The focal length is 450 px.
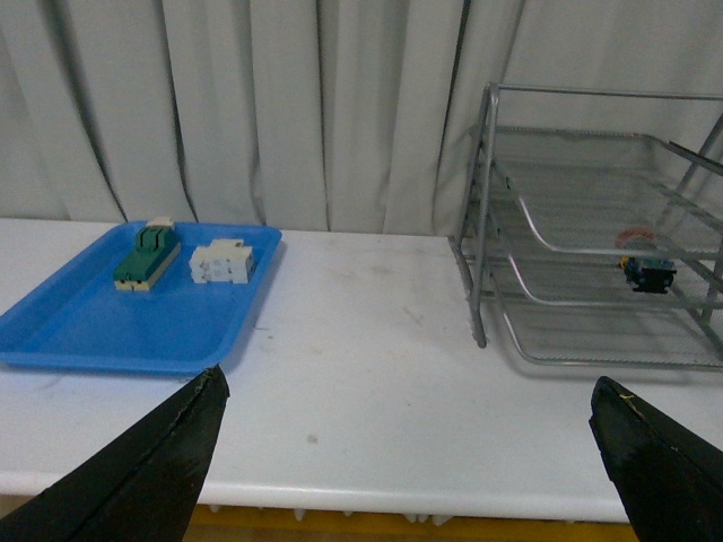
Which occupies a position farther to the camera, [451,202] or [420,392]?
[451,202]

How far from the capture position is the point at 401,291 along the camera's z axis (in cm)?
61.2

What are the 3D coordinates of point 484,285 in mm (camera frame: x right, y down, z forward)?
(169, 10, 622)

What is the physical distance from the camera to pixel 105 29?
0.585 m

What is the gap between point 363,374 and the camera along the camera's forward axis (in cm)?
47.6

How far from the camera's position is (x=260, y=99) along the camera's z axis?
622mm

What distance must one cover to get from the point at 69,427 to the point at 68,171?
455mm

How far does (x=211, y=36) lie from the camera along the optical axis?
22.80 inches

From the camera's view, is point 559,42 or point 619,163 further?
point 619,163

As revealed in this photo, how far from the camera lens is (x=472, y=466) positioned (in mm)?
383

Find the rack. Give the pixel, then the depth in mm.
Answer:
[486, 216], 526 mm

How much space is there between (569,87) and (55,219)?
0.835m

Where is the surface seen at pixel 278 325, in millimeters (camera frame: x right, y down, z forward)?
(-99, 57, 542)

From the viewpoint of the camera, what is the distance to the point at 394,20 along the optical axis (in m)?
0.569

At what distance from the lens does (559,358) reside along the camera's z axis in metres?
0.470

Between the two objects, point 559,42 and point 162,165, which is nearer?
point 559,42

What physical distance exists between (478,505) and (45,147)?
2.452 feet

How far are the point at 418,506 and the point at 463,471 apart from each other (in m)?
0.050

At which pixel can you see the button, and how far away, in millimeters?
[650, 272], 540 millimeters

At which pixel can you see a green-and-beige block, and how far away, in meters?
[145, 255], 0.619 meters
